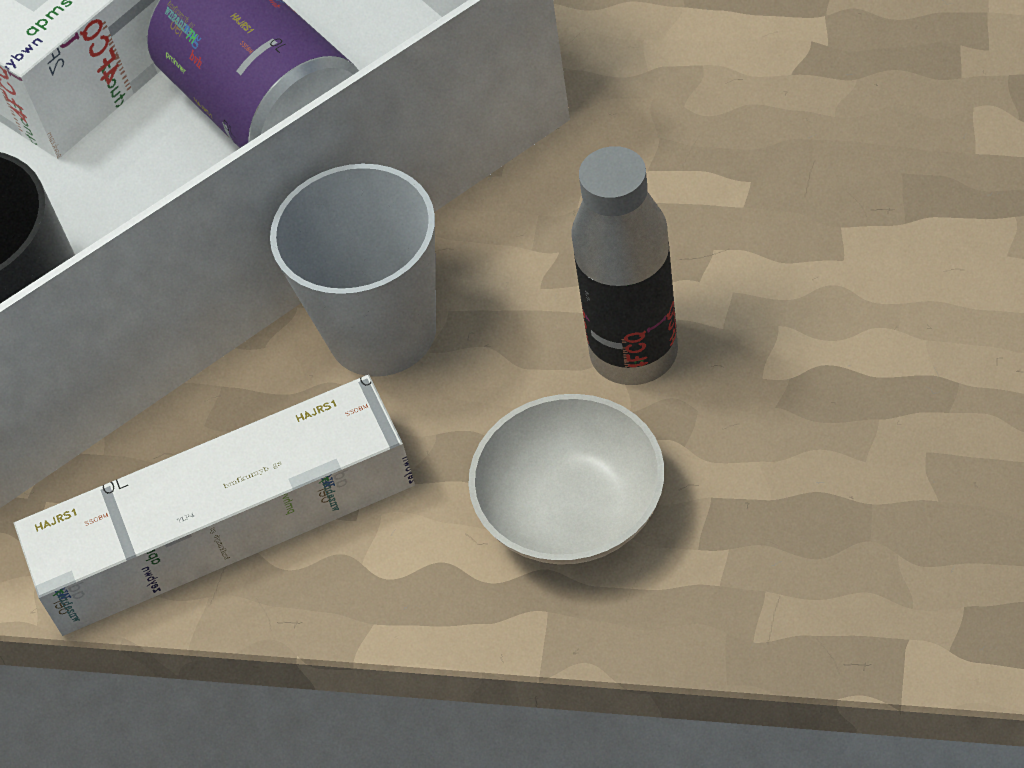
Now find how far the bowl seen at x=566, y=478 is from the surface at x=831, y=505. Give it in inches. Format: JSON
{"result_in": 4.9}
Need depth of the bowl seen at x=566, y=478 from the camera. Give it in inches. Format: JSON
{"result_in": 38.5}
Estimate, in the real 3D scene, the distance from the can seen at x=243, y=60 to the cup seen at x=357, y=249. Give it in inches. Format: JSON
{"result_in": 4.8}
Is the surface at x=646, y=487 less than 90 inches away from where the picture was taken? Format: JSON
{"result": true}
how far away is the can seen at x=243, y=60 from the camera in this shot
Give it in inches. Format: JSON
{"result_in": 42.0}
Find the real distance, not the image one, between the box seen at x=213, y=505 and the surface at x=510, y=23. Give it in inches. Format: JSON
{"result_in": 11.3}
